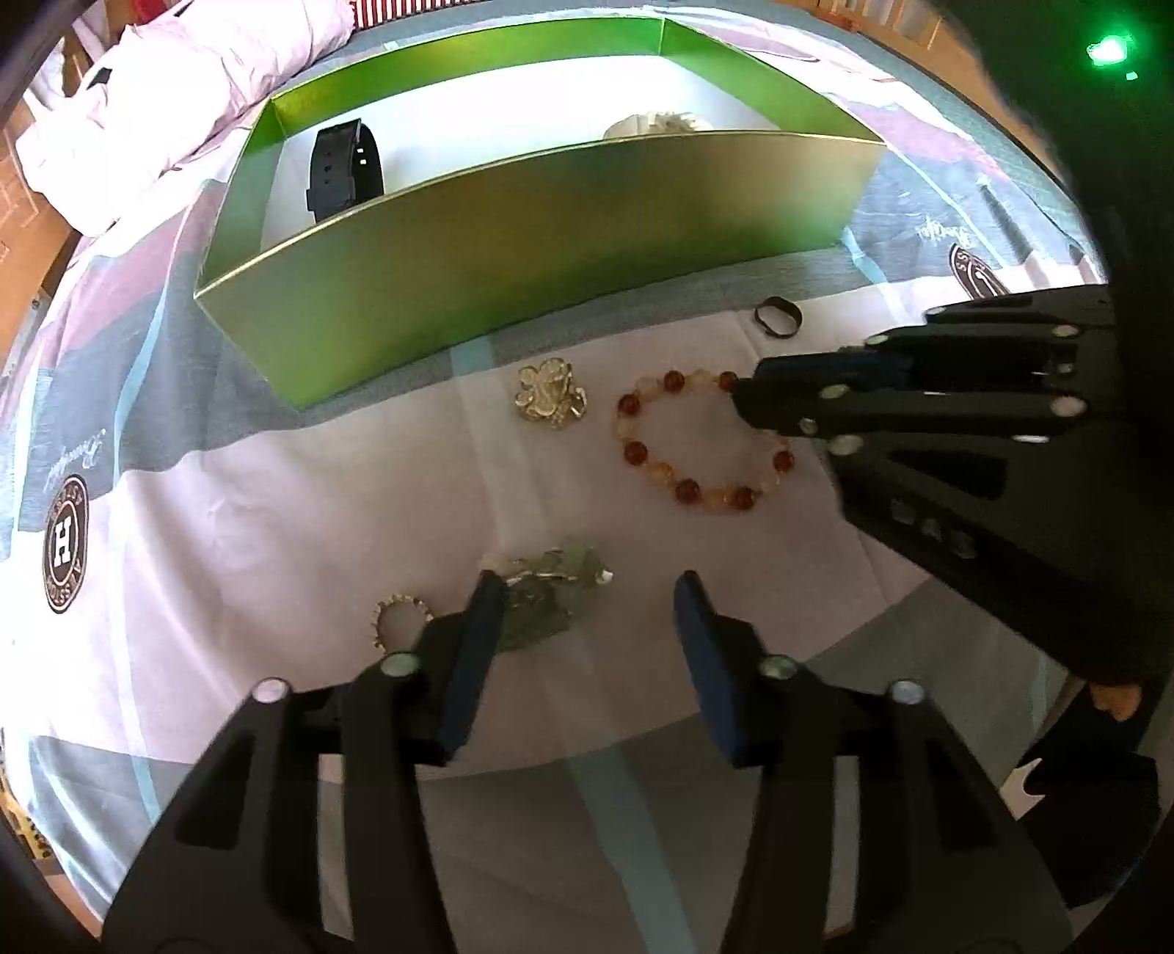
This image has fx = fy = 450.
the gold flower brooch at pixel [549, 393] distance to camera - 6.1in
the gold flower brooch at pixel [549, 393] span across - 0.9in
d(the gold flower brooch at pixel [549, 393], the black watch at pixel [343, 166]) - 5.2in
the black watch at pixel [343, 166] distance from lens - 5.3in
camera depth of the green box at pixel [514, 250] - 5.2in
